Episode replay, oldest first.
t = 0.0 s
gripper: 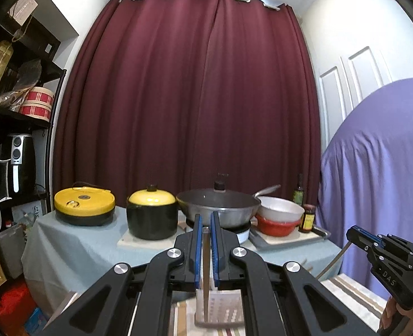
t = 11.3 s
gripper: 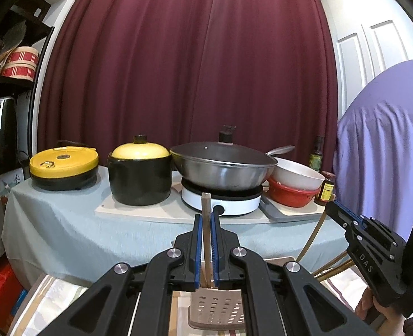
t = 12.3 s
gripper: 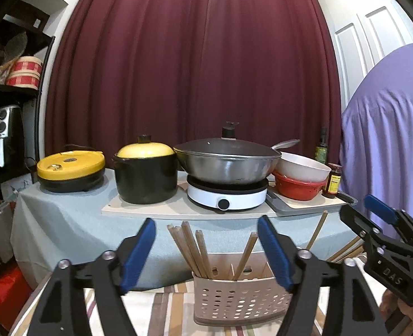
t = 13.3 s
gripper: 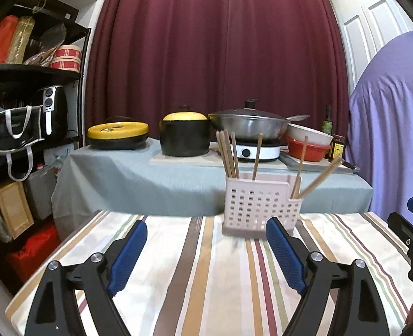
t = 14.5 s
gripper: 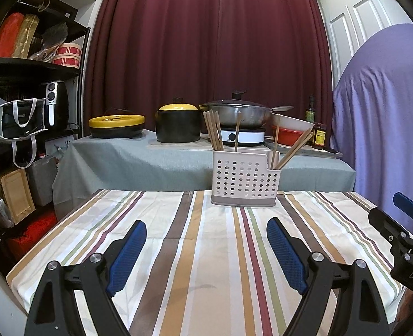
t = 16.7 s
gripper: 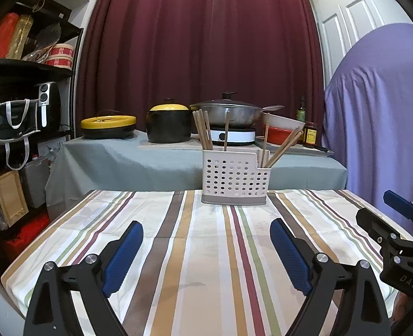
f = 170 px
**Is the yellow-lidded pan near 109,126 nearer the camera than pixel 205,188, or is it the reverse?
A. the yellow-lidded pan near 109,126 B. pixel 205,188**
B

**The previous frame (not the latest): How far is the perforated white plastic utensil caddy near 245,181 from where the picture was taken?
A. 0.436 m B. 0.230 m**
A

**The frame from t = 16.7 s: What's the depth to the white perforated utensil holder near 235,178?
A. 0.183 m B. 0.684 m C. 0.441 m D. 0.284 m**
C

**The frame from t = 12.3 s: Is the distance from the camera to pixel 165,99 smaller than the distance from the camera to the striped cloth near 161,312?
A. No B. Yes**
A

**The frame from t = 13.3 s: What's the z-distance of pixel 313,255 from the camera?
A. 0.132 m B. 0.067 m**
B

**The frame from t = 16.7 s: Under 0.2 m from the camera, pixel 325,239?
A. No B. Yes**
A

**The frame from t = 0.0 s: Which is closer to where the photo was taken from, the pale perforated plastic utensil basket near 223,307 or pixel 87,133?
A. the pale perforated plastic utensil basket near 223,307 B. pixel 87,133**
A

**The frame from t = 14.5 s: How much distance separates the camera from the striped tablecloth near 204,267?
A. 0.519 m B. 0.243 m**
B

